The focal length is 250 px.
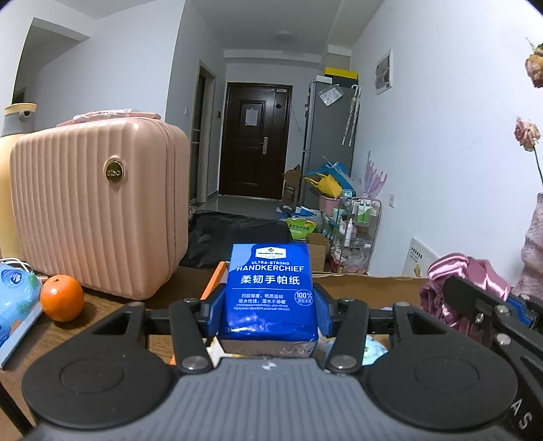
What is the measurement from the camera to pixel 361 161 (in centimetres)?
235.3

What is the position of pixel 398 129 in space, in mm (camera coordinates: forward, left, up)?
(1528, -897, 684)

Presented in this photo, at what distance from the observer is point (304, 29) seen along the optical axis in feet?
8.84

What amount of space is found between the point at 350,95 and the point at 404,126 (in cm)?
132.7

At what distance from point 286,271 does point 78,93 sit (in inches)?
135.57

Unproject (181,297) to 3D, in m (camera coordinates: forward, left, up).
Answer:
(0.332, 0.125, -0.100)

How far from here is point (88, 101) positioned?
2.13m

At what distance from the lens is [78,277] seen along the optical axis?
0.28 metres

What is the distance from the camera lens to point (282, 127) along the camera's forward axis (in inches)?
169.14

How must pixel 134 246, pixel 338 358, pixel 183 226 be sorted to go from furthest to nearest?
pixel 183 226 → pixel 134 246 → pixel 338 358

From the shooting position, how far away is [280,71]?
391.9 cm

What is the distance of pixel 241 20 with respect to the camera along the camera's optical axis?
253.7 centimetres

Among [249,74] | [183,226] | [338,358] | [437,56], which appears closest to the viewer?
[338,358]

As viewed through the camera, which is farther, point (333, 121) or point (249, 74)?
point (249, 74)

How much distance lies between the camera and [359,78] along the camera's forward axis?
2435 mm

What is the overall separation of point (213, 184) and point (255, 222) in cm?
356.8

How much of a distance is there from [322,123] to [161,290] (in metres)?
2.68

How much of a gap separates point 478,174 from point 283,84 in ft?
13.29

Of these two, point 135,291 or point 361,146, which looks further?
point 361,146

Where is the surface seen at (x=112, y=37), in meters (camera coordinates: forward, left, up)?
(1.895, 1.842, 2.204)

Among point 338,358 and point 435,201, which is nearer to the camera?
point 338,358

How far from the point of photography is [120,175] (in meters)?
0.24

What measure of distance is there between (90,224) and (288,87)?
4551mm
